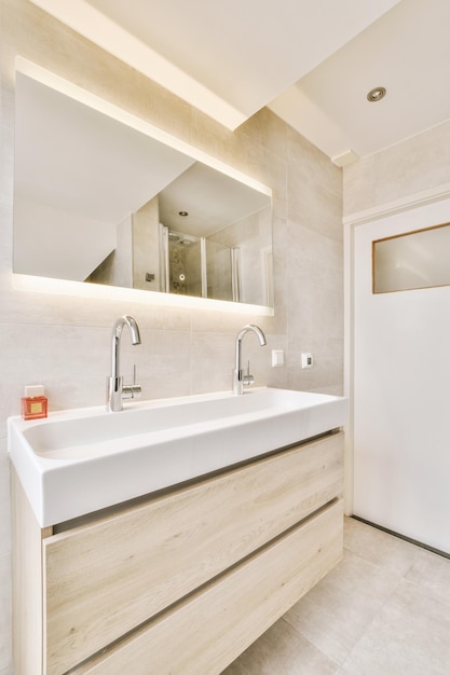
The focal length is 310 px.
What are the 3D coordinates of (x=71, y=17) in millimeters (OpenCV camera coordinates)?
(-480, -1003, 963)

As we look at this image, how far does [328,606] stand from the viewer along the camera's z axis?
1301 millimetres

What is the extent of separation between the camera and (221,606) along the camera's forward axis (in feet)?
2.58

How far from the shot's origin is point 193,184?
4.31 feet

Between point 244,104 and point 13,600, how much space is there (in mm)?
1899

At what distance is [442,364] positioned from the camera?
1673mm

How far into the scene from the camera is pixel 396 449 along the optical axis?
1.84 meters

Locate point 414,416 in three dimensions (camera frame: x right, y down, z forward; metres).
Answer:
(1.10, 0.46, 1.78)

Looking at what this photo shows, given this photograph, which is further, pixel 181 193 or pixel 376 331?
pixel 376 331

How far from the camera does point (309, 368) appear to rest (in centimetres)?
178

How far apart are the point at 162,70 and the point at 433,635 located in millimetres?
2361

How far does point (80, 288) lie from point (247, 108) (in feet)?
3.46

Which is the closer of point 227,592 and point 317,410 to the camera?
point 227,592

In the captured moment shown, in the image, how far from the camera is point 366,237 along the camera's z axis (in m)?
2.02

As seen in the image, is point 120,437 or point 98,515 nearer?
point 98,515

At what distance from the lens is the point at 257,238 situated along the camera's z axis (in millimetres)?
1543

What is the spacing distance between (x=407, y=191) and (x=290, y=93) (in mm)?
854

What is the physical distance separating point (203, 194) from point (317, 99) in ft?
2.73

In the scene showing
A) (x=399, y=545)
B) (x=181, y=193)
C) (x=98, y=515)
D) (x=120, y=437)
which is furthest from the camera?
(x=399, y=545)

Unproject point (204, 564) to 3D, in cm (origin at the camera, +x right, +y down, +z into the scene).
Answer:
(-5, 55, 74)

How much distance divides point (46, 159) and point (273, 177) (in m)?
1.09

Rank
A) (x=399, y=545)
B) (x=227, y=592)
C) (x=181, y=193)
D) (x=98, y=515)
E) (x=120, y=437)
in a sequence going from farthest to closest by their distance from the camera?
(x=399, y=545) → (x=181, y=193) → (x=120, y=437) → (x=227, y=592) → (x=98, y=515)

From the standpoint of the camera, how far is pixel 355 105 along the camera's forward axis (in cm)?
157
